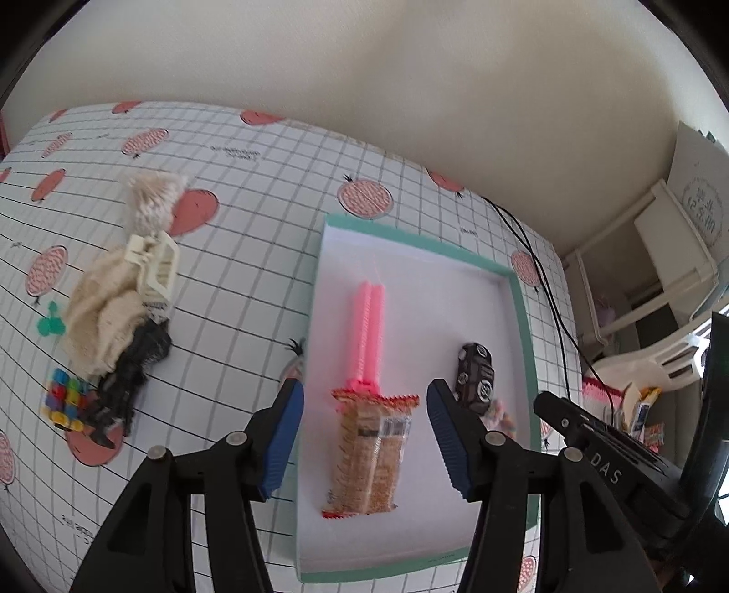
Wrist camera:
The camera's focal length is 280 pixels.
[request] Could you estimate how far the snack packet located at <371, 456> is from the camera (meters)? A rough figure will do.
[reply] roughly 0.16 m
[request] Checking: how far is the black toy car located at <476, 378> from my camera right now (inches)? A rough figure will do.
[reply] roughly 9 in
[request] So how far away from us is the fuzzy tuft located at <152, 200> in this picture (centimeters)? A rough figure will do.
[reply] roughly 18 cm
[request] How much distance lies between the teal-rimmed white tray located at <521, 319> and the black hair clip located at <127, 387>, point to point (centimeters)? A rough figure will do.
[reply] roughly 37 cm
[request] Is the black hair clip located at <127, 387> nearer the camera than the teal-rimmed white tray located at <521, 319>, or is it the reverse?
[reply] the black hair clip
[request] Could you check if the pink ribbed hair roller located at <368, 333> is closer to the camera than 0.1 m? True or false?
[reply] false
